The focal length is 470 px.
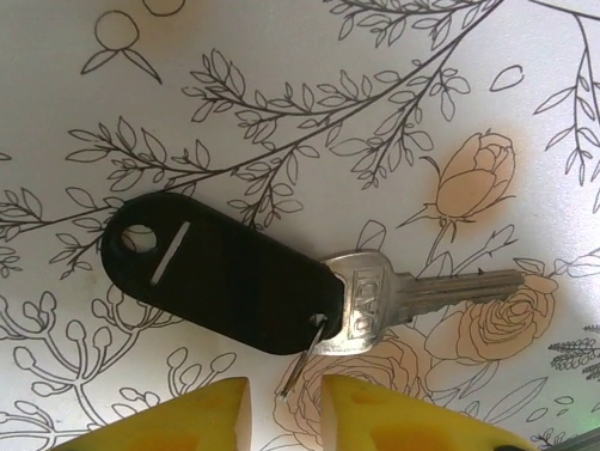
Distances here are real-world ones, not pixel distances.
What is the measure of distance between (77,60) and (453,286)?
86mm

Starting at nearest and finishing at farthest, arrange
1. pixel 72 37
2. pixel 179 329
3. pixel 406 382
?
pixel 72 37, pixel 179 329, pixel 406 382

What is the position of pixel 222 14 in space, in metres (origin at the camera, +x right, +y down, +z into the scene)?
(-0.012, -0.033, 0.072)

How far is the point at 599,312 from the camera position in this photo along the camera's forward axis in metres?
0.121

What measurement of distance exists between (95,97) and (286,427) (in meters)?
0.084

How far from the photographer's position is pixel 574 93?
9.3 centimetres

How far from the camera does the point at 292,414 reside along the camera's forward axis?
0.361 feet

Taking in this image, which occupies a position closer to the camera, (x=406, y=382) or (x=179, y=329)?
(x=179, y=329)

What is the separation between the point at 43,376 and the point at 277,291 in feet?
0.162

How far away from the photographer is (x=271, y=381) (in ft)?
0.342

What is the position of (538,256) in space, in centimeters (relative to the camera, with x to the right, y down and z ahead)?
(5.4, 0.7, 10.8)

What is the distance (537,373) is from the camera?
4.92 inches

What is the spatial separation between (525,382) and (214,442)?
0.306 ft

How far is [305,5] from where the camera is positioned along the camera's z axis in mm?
74

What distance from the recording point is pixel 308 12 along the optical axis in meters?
0.075

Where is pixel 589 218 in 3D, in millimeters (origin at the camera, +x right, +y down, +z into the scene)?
(65, -2, 107)

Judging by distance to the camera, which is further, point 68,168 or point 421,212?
point 421,212

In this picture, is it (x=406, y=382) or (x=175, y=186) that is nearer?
(x=175, y=186)

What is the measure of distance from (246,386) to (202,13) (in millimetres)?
64

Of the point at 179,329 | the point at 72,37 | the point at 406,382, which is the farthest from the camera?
the point at 406,382

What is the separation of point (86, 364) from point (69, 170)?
4.0cm

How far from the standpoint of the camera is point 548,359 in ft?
0.406

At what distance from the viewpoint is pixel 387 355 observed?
0.110 m
